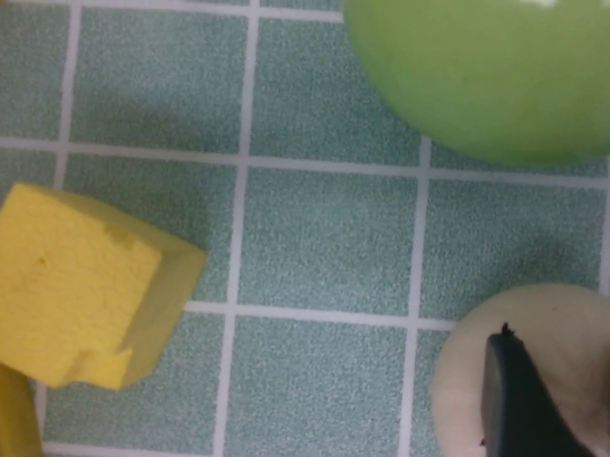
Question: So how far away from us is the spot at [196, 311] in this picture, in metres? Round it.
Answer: about 0.15 metres

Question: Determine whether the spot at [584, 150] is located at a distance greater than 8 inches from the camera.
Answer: no

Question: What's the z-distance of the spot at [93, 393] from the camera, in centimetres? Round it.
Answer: about 16 centimetres

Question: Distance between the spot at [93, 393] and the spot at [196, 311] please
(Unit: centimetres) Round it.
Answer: about 3 centimetres

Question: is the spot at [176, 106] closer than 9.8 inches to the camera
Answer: yes

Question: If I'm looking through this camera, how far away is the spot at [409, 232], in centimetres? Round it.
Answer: about 15 centimetres

